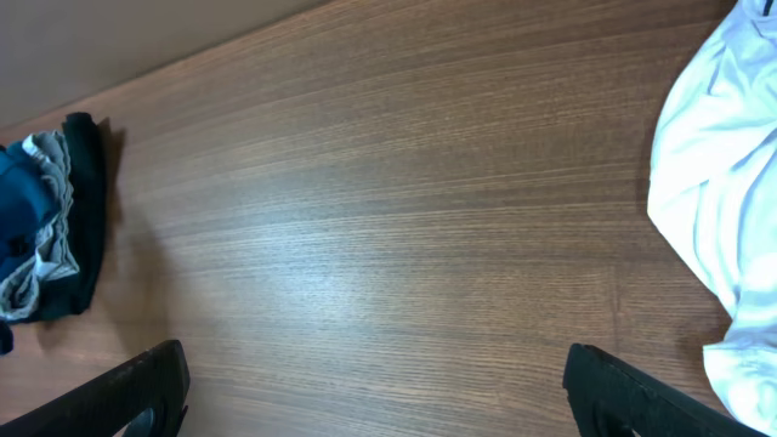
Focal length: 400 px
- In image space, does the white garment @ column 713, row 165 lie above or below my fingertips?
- The white garment @ column 713, row 165 appears above the fingertips in the 2D image.
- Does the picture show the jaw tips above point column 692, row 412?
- Yes.
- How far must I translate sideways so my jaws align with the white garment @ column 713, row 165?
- The horizontal offset in the image from the tool tip to the white garment @ column 713, row 165 is 8.0 in right.
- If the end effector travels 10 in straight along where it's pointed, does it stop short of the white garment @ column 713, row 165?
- no
